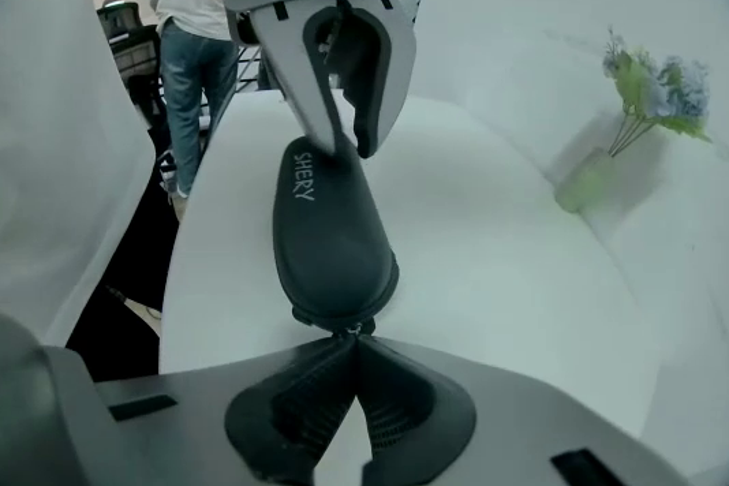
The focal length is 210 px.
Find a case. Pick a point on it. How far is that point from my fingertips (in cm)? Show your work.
Where the fingertips would meet: pixel (345, 333), depth ≈ 10.7 cm
Case: pixel (326, 231), depth ≈ 11.8 cm
Forward = object depth − fingertip depth = 11.8 − 10.7 = 1.1 cm
Right of the fingertips ≈ -1.1 cm
Down from the fingertips ≈ -5.6 cm
Straight-line distance = √(forward² + right² + down²) = √(1.1² + (-1.1)² + (-5.6)²) = 5.8 cm
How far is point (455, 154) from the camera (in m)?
0.313
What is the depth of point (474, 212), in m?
0.230
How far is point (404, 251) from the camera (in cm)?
18.2
